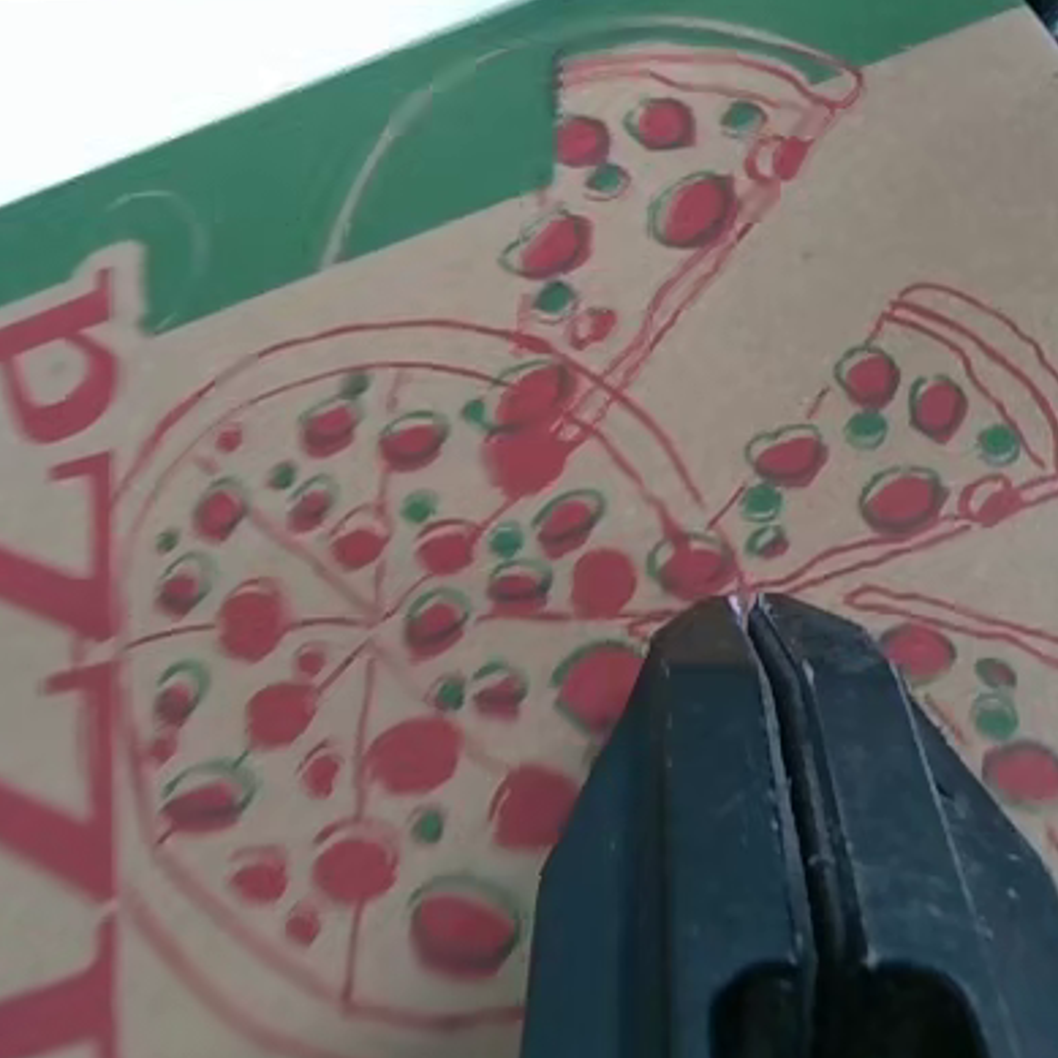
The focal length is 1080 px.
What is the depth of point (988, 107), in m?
0.13
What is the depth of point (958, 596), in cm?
10.5
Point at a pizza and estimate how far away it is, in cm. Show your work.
Location: (406, 575)
Endpoints: (218, 1001), (516, 339)
Size in pixels = sqrt((516 - 218)^2 + (1001 - 339)^2) = 726 px
Physical size: about 7.9 cm
Depth = focal length * physical size / size in pixels = 1080 * 7.9 / 726 = 11.8 cm
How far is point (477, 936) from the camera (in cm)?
10.0
